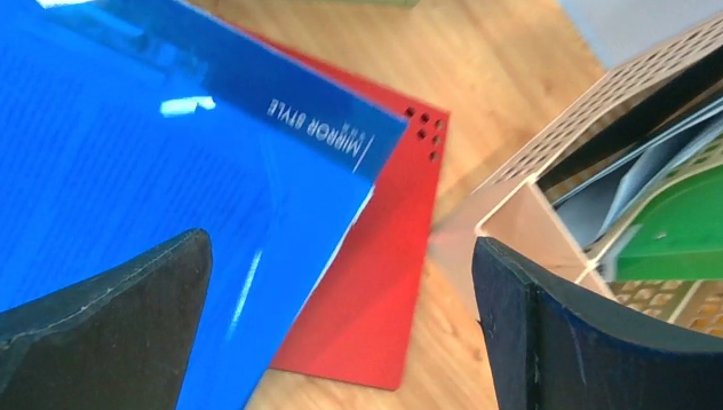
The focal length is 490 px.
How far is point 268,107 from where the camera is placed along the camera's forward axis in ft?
0.822

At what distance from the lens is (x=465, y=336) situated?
16.66 inches

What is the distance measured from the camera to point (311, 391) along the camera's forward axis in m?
0.369

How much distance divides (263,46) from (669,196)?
1.140ft

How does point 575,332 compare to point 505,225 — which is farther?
point 505,225

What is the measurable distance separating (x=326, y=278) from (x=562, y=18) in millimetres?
398

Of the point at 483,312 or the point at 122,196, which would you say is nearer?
the point at 483,312

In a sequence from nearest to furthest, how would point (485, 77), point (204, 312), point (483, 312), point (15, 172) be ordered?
point (483, 312)
point (15, 172)
point (204, 312)
point (485, 77)

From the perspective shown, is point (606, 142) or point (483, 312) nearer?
point (483, 312)

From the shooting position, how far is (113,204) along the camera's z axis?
262mm

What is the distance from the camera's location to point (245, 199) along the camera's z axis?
0.271 metres

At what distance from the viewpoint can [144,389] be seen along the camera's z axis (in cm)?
10.5

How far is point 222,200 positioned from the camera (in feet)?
0.882

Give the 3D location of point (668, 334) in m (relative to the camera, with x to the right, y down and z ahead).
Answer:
(0.045, 0.019, 0.072)

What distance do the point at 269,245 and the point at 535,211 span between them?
0.210 meters

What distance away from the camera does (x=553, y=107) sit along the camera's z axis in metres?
0.506

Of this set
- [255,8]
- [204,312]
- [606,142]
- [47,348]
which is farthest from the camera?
[255,8]

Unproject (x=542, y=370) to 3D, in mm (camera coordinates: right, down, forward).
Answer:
(33, 30, 92)

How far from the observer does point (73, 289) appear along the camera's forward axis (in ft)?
0.319

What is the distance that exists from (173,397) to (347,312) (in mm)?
252

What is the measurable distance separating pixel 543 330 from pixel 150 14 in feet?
0.729

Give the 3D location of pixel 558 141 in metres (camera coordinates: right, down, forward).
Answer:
(0.168, -0.054, 0.415)

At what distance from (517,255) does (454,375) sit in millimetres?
321
